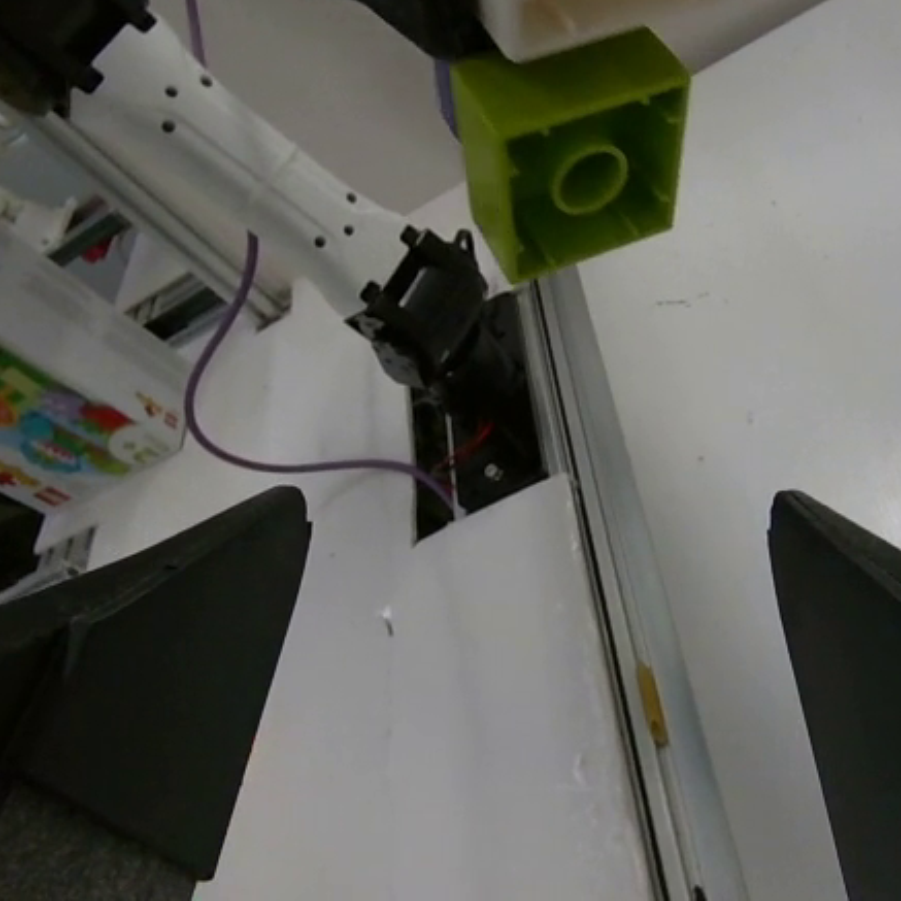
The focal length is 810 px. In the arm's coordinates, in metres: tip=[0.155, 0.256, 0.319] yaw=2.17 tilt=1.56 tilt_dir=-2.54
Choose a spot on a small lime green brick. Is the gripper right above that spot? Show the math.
Small lime green brick: pixel (570, 132)
Spot straight below the gripper: (859, 829)
Offset right in the picture ≈ 0.033 m, ignoring height (the point only appears left of the landing spot because of the viewpoint)
Offset up in the picture ≈ 0.026 m
Picture right, in the arm's axes = (cos(yaw), sin(yaw)) = (cos(2.17), sin(2.17)) = (-0.564, 0.826)
Picture up, in the arm's axes = (-sin(yaw), cos(yaw)) = (-0.826, -0.564)
Move = offset right × picture right + offset up × picture up = 0.033 × (-0.564, 0.826) + 0.026 × (-0.826, -0.564) = (-0.040, 0.013) m
Goal = tip + move = (0.155, 0.256) + (-0.040, 0.013) = (0.115, 0.269) m
Length of the move = √((-0.040)² + 0.013²) = 0.042 m
Lined up (within 0.02 m)? 0.042 ≥ 0.02, so no
